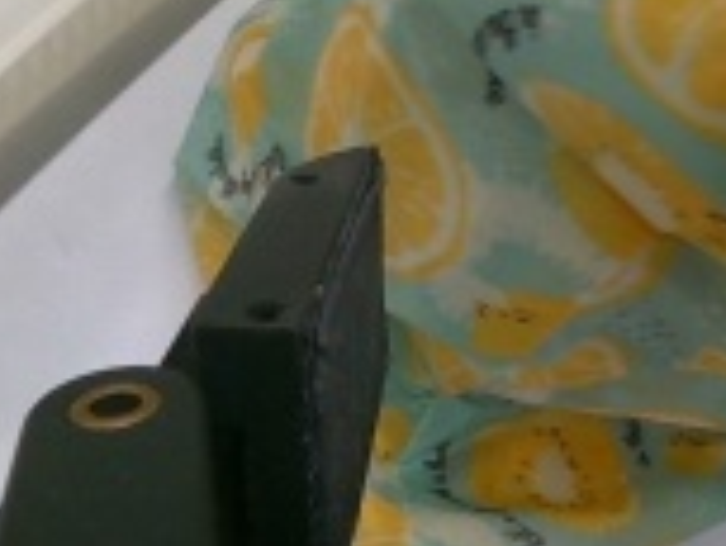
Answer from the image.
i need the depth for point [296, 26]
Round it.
21 cm
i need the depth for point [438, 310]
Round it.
20 cm
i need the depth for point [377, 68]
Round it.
17 cm
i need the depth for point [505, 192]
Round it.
17 cm
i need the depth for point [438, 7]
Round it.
15 cm
